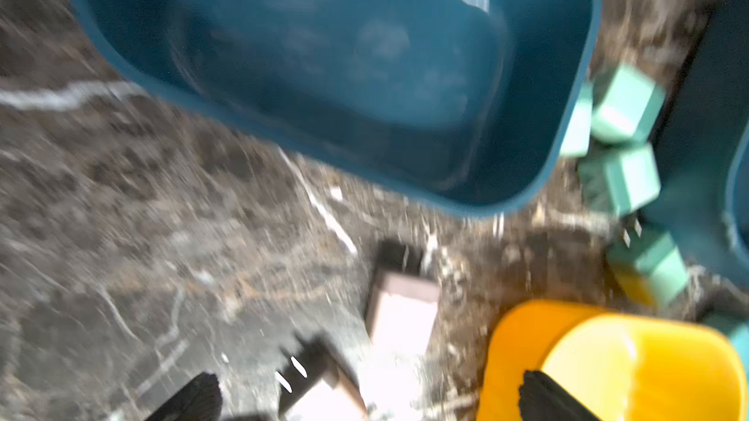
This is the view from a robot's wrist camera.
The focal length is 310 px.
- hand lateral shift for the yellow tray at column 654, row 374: 23.2 cm right
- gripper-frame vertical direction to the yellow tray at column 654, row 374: down
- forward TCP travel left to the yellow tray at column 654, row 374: 10.4 cm
